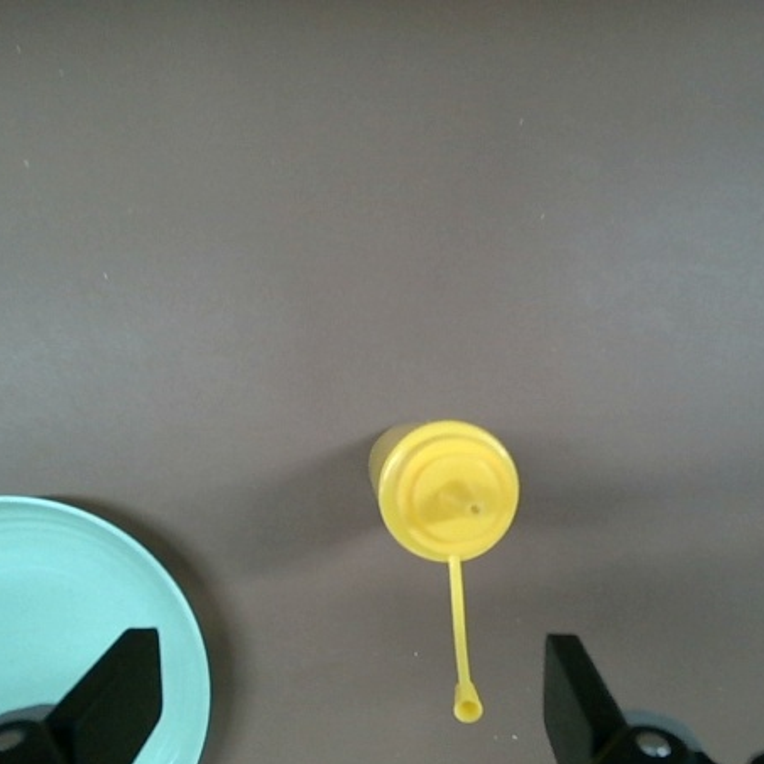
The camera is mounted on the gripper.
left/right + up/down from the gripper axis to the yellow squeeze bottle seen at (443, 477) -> 2.5 cm right, 3.1 cm up
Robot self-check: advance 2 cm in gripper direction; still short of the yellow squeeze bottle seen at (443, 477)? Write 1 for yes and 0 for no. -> 1
